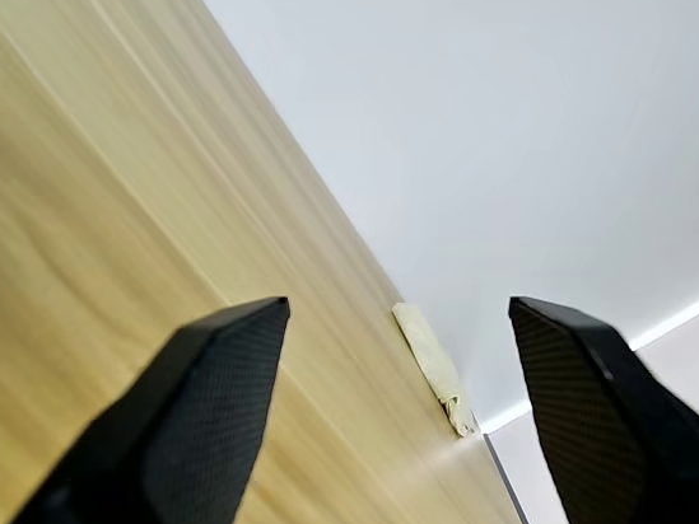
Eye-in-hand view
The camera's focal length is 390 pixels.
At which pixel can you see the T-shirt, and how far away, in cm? I don't see any T-shirt in this image.
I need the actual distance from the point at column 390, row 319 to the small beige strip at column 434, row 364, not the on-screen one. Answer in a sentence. The actual distance between the point at column 390, row 319 and the small beige strip at column 434, row 364 is close to 9.2cm.
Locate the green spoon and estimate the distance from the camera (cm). The camera can't see the green spoon from here.
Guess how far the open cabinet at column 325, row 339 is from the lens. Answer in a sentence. I can't tell, because I don't see any open cabinet.
